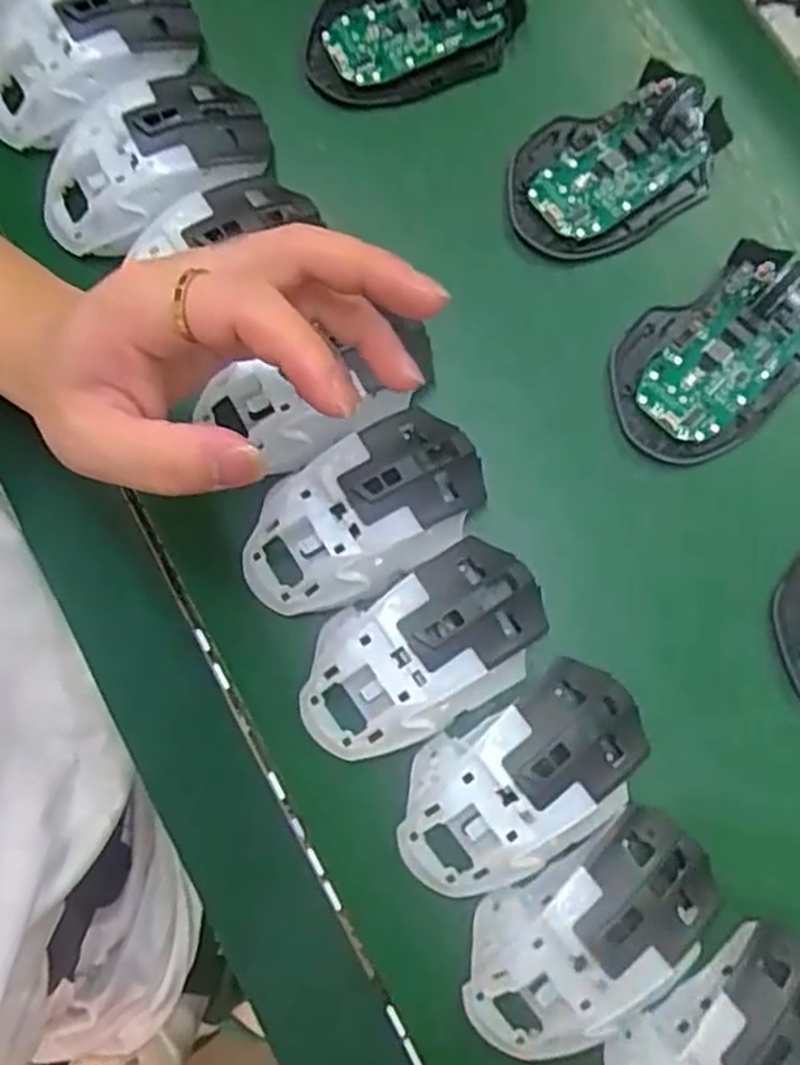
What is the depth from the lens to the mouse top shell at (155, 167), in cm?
39.7
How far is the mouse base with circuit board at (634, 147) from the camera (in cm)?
40.3
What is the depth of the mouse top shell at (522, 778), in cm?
34.3
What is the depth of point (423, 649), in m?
0.338
